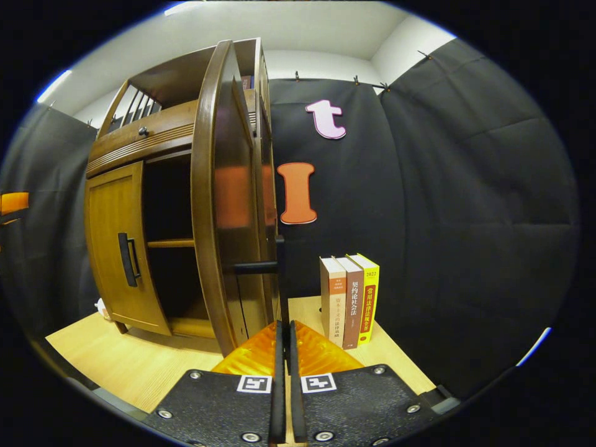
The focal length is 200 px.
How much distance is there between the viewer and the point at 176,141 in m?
0.34

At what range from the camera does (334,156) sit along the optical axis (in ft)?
3.00

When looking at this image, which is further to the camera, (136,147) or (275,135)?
(275,135)

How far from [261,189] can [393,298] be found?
3.153 feet

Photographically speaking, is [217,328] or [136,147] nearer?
[217,328]

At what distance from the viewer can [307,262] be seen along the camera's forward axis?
36.32 inches

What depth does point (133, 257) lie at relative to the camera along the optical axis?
0.35 metres

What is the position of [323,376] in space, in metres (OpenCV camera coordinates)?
(0.013, 0.073, 0.060)

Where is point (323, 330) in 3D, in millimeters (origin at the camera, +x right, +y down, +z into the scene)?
(93, 410, 581)

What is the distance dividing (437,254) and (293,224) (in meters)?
0.69

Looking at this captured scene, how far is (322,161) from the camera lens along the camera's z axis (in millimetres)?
912

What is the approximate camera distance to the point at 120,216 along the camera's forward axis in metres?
0.35

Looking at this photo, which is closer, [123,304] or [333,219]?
[123,304]

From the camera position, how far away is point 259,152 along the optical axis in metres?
0.37

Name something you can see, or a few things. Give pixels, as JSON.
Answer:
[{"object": "booth wall", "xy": [460, 217]}, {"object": "tabletop", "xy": [131, 364]}]

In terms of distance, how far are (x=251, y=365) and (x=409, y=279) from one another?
1039 millimetres

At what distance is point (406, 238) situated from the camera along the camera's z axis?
91.6cm

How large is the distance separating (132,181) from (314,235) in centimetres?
76.6
